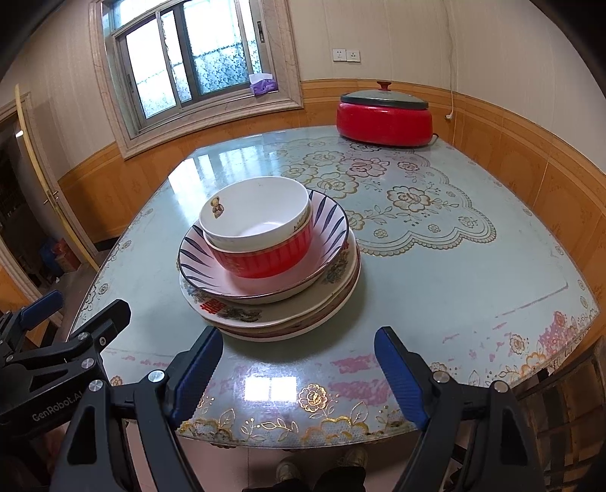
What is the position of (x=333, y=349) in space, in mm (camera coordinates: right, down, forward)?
(35, 84, 215)

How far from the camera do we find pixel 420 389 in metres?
0.07

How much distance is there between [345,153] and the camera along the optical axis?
1.832 ft

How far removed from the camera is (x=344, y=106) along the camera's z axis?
57.1 centimetres

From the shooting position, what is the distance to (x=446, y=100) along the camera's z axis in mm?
1097

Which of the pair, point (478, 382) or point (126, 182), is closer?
point (478, 382)

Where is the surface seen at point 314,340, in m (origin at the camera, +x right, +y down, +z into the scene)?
(0.016, 0.077, 0.225)

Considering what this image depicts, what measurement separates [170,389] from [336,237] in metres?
0.19

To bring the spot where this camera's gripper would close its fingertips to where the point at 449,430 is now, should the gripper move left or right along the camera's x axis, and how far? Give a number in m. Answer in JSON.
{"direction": "right", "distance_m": 0.046}

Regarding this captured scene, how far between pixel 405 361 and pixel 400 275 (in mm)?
202

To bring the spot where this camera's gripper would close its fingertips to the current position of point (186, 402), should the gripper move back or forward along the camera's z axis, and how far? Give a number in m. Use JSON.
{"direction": "back", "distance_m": 0.061}

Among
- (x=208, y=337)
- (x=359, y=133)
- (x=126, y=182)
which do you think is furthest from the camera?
(x=126, y=182)

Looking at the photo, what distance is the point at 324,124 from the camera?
131.3cm

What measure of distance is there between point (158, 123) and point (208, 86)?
455 millimetres

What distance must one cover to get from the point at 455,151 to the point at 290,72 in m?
1.08

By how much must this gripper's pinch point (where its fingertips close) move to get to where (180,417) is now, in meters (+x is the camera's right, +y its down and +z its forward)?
(-0.043, 0.018, -0.068)

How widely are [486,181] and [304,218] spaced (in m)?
0.55

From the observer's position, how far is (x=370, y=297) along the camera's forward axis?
251mm

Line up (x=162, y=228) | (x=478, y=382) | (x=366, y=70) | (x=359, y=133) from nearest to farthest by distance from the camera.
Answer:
(x=478, y=382), (x=162, y=228), (x=359, y=133), (x=366, y=70)

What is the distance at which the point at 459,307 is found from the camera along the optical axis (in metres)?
0.22

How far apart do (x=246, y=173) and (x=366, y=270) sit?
1.344 feet

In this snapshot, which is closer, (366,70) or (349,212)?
(349,212)

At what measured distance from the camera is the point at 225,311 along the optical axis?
20.0 centimetres

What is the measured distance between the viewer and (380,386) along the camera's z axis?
0.596 ft

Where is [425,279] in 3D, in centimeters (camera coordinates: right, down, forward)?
(15.7, 1.9, 25.6)

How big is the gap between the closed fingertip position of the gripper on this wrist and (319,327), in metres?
0.11

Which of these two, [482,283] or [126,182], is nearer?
[482,283]
